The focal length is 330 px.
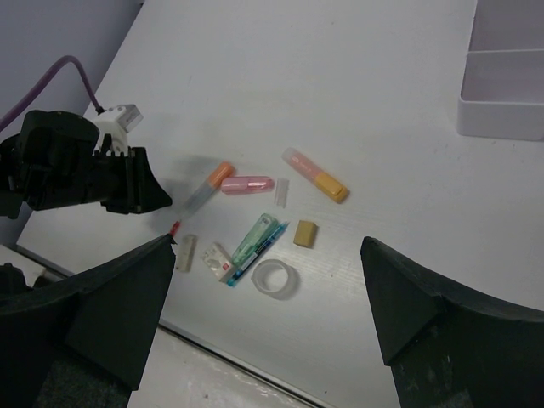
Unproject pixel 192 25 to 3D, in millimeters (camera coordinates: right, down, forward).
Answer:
(-194, -393, 737)

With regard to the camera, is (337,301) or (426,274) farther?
(337,301)

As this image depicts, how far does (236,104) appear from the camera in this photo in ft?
1.94

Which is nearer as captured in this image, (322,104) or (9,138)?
(9,138)

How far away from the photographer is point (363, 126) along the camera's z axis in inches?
18.57

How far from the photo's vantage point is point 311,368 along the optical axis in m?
0.39

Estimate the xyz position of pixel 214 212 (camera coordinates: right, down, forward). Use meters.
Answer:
(-0.102, 0.018, 0.525)

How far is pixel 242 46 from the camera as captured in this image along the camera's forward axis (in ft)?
2.10

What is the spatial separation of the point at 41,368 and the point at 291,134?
18.73 inches

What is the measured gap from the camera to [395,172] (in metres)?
0.43

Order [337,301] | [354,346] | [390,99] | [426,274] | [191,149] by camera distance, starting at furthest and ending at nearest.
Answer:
[191,149] → [390,99] → [337,301] → [354,346] → [426,274]

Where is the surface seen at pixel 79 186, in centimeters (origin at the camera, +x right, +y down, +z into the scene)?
(-25.0, -1.9, 41.3)

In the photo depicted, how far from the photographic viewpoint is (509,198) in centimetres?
36.6

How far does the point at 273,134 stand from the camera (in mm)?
533

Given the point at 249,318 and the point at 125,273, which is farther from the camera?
the point at 249,318

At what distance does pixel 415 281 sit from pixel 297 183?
0.39m

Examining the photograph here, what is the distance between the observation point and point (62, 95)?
78.6 centimetres

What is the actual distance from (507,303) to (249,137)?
1.644 feet

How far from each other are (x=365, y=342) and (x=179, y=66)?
63.1cm

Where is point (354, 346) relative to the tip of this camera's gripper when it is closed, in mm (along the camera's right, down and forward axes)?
(90, 145, 228)

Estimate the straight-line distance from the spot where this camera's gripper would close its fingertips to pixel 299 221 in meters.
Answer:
0.30

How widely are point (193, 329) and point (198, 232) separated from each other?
0.471 feet

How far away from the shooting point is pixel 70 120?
377mm

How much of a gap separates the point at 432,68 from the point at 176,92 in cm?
47.4

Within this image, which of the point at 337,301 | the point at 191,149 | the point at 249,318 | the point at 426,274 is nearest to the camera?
the point at 426,274

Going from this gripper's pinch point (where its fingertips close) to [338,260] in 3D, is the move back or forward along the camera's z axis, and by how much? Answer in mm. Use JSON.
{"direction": "forward", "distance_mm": 270}

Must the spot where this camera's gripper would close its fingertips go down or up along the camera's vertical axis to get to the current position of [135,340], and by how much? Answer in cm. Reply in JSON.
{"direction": "down", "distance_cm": 2.7}
